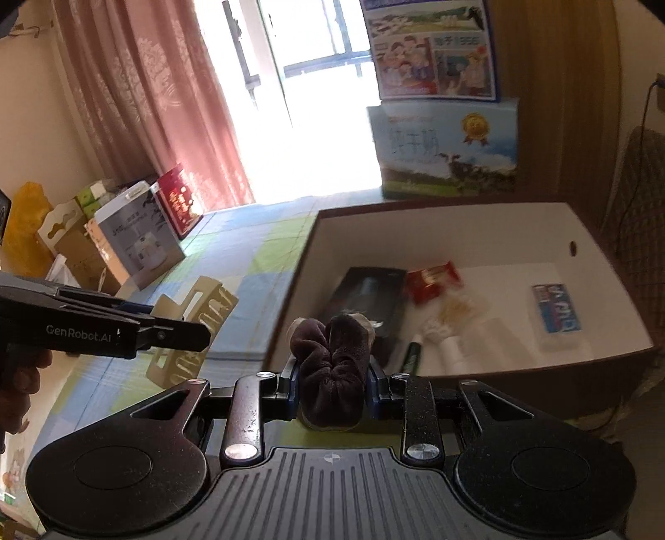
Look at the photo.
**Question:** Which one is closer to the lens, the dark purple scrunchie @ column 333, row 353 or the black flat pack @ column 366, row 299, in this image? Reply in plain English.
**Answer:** Measured from the camera, the closer of the dark purple scrunchie @ column 333, row 353 and the black flat pack @ column 366, row 299 is the dark purple scrunchie.

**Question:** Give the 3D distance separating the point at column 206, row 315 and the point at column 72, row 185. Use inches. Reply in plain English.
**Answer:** The actual distance between the point at column 206, row 315 and the point at column 72, row 185 is close to 86.3 inches.

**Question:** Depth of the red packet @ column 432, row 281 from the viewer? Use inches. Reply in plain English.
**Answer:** Along the camera's viewing axis, the red packet @ column 432, row 281 is 15.3 inches out.

